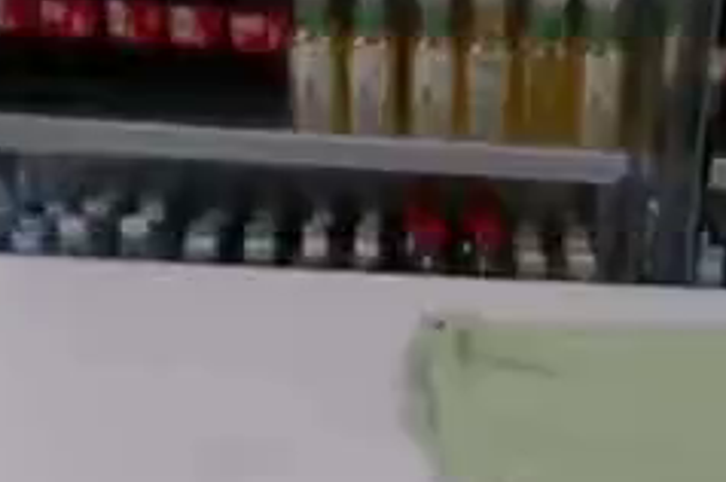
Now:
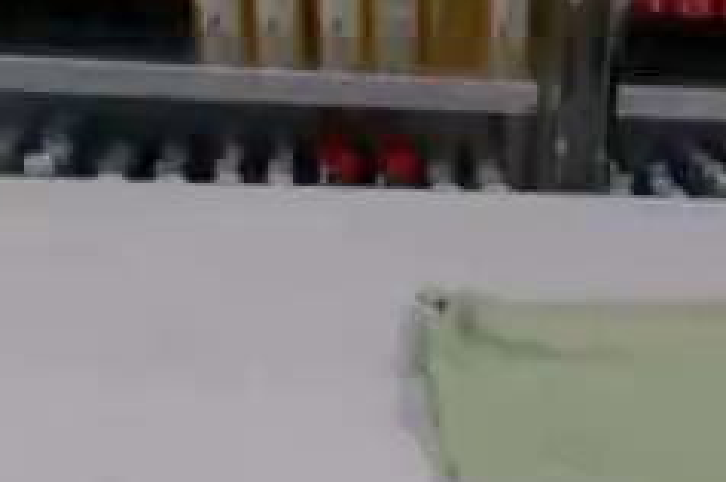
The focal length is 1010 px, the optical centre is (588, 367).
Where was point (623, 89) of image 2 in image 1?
[717, 160]
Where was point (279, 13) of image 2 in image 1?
[371, 82]
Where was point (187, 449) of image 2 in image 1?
out of view
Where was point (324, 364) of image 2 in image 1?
[370, 479]
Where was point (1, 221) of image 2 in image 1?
[59, 303]
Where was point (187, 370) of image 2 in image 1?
out of view
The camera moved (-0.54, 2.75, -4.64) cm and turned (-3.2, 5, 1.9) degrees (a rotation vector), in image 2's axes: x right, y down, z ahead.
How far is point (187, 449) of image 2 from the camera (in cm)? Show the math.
Match in image 1: out of view, so can't triangulate
Depth by eye ~ 37.9 cm
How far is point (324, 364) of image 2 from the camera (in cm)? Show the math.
Match in image 1: (370, 479)
Lens distortion: small
Without the rotation = (370, 479) rotated by (3.2, -5, -1.9) degrees = (280, 433)
Shift in y = 433 - 364 = 69 px
Pixels from centre = 433 - 367 = 66 px
Depth = (focal length * move down - pixels from centre * move ahead) / shift = (1010 * 2.75 - 66 * (-4.64)) / 69 = (2777.5 - (-306.24)) / 69 = 3083.74 / 69 = 44.7 cm
